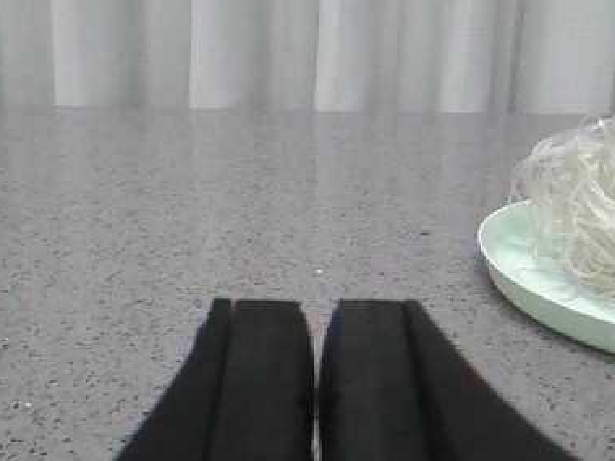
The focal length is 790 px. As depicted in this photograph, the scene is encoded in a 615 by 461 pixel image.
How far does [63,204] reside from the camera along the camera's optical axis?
1.705 ft

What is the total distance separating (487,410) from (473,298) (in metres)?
0.32

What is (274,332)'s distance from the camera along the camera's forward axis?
0.347ft

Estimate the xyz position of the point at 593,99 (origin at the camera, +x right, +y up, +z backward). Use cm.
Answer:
(29.4, 13.5, -80.6)

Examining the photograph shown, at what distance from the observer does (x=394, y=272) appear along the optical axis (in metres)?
0.43

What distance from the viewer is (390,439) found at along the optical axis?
8.7cm

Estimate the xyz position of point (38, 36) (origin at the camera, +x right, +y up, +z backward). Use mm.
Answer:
(-263, 190, -770)

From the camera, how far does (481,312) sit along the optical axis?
1.254 feet

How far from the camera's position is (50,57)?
0.78 meters

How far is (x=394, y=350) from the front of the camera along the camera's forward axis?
10.4 centimetres

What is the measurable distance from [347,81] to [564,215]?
0.43 m

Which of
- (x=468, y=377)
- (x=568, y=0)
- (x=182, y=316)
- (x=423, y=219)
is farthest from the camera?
(x=568, y=0)

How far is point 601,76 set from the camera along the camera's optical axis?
0.80 m

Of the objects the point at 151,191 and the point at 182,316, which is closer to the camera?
the point at 182,316

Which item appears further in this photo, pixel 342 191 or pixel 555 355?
pixel 342 191

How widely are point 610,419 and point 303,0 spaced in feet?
1.84

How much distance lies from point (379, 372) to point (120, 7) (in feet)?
2.38

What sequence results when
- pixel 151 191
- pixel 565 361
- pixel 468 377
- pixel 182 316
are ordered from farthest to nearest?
1. pixel 151 191
2. pixel 182 316
3. pixel 565 361
4. pixel 468 377

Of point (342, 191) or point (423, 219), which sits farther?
point (342, 191)

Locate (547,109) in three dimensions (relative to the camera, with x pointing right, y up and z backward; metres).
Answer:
(0.251, 0.127, -0.818)

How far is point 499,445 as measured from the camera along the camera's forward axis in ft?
0.25

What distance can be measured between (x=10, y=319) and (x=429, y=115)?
52.0 cm

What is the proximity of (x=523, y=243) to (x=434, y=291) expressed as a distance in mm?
84
